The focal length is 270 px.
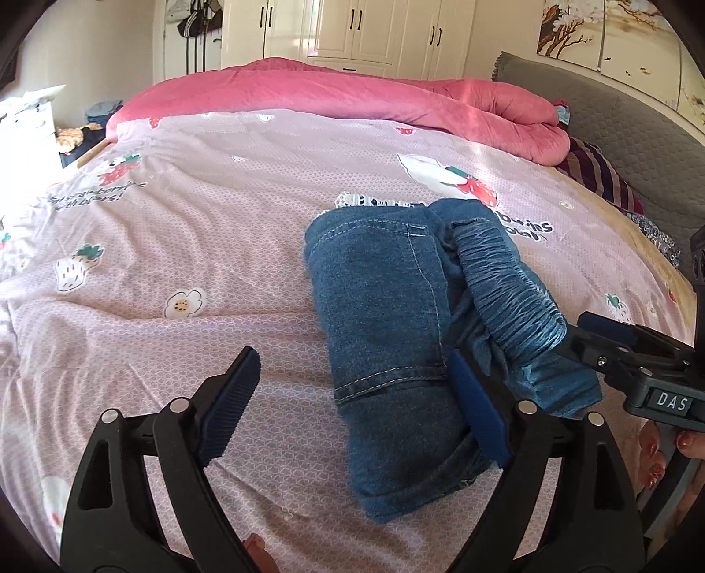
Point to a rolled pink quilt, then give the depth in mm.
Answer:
[352,97], 516 mm

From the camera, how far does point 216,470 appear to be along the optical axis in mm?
97

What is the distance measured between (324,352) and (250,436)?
0.07 m

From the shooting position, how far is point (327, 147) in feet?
1.25

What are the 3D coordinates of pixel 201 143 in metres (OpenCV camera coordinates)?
(-0.255, -0.233, 0.365)

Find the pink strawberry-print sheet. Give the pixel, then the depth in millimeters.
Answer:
(176,264), 189 millimeters

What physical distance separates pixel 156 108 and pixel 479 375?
32.56 inches

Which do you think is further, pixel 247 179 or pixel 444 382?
pixel 247 179

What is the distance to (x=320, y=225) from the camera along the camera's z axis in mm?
175

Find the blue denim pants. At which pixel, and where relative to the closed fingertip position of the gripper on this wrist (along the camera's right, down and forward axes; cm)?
(383, 308), offset (1.4, -2.3, -0.9)

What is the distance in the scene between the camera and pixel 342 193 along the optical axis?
289 millimetres

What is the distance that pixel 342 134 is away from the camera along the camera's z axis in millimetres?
431

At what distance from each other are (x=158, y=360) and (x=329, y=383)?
108 millimetres

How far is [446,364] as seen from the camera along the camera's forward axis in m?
0.10

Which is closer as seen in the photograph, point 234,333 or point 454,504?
point 454,504

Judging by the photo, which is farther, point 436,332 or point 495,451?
point 436,332

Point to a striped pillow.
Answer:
(599, 172)

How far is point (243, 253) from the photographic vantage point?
208 millimetres

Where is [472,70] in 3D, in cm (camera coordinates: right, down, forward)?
(123.0, -215.7, 195.1)

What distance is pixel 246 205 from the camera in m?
0.25

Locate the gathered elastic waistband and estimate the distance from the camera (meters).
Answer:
[506, 290], 0.127 meters

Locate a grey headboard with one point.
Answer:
(625, 132)

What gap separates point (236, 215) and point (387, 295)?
0.603 ft
